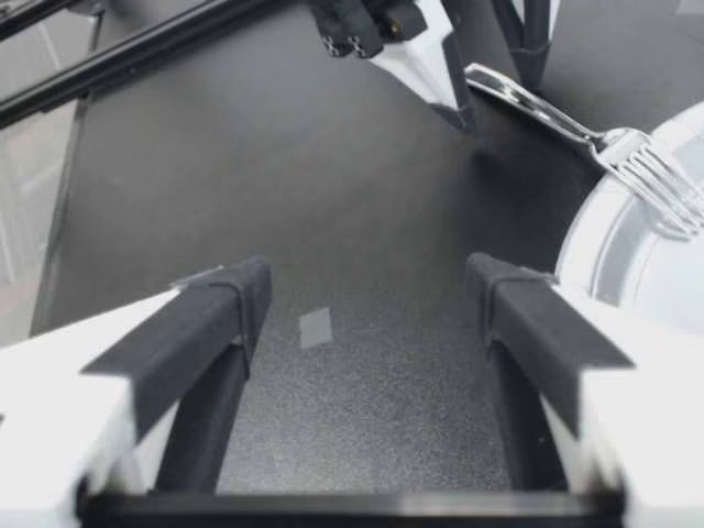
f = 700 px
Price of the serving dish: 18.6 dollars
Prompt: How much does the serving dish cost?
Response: 18.6 dollars

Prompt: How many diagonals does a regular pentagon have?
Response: A regular pentagon has five diagonals.

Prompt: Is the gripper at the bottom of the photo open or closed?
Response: Open

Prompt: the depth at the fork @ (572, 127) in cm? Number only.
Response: 37.6

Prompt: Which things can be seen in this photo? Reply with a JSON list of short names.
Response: ["fork", "white plate", "black table surface", "small piece of tape", "gripper fingers", "second robot gripper"]

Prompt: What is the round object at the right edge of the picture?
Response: A white plate

